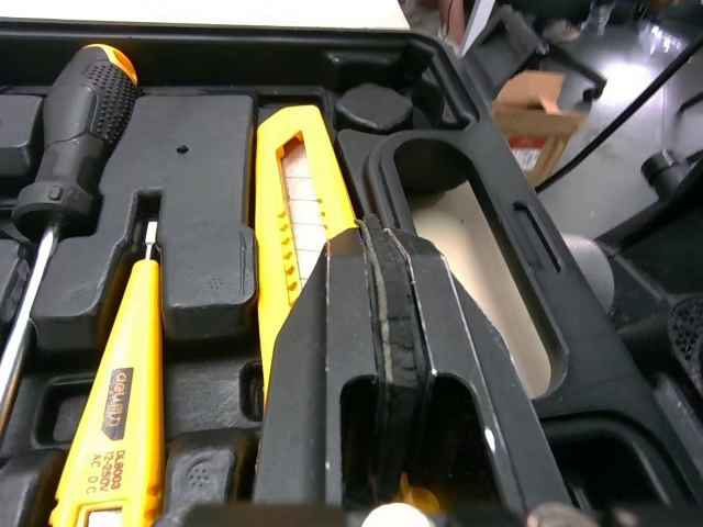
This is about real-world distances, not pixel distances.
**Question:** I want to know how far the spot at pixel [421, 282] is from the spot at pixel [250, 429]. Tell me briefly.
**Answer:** Roughly 5.5 cm.

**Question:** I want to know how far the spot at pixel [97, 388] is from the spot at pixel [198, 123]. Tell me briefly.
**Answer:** Roughly 9.0 cm.

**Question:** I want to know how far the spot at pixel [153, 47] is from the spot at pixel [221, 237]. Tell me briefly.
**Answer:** Roughly 9.8 cm.

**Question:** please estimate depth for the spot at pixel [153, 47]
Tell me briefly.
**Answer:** 16.3 cm, roughly.

